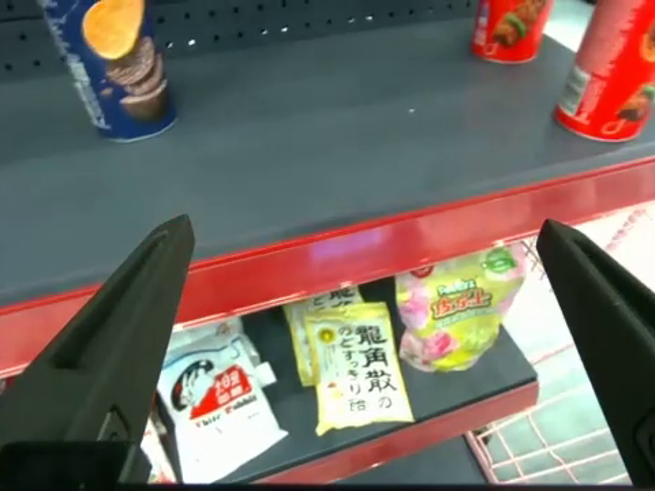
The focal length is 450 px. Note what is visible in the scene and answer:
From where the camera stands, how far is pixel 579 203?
328 mm

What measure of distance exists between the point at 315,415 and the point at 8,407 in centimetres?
58.1

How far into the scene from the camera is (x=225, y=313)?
0.907 ft

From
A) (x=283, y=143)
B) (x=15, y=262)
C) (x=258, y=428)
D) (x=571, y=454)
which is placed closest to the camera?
(x=15, y=262)

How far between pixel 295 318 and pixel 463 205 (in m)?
0.454

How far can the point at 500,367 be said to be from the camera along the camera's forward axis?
2.172 feet

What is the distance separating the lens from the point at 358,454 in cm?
60.0

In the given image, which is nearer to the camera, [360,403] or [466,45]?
[466,45]

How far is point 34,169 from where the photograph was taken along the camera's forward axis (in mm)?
341

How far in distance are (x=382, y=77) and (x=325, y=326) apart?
383 millimetres

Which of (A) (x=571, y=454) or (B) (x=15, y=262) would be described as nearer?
(B) (x=15, y=262)

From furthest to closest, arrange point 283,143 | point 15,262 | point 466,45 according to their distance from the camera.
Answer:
point 466,45
point 283,143
point 15,262

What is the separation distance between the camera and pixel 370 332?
682 mm

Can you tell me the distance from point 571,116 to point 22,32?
19.16 inches

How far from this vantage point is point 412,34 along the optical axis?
50.7 cm

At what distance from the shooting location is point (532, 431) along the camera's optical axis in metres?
1.070

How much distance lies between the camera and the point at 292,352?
0.682 metres

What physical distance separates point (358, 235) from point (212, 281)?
0.307ft

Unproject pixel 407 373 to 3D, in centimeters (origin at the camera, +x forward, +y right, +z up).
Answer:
(65.9, 11.7, -18.9)

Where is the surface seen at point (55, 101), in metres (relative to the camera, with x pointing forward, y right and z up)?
(0.417, -0.249, 0.131)

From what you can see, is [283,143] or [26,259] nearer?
[26,259]

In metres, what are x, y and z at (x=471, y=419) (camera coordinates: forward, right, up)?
(0.637, 0.205, -0.250)

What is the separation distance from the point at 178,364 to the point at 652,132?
23.05 inches
